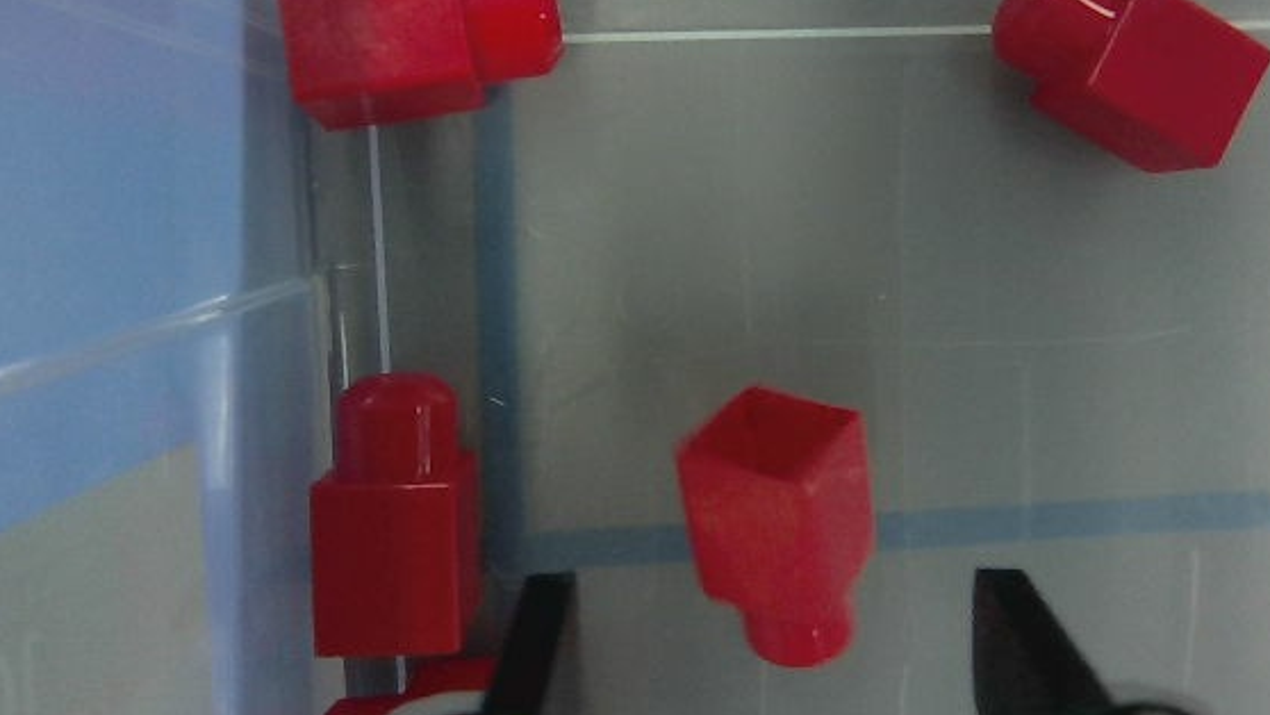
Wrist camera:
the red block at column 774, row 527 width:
4.4 cm.
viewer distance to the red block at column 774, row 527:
21.8 cm.
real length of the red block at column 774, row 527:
6.2 cm.
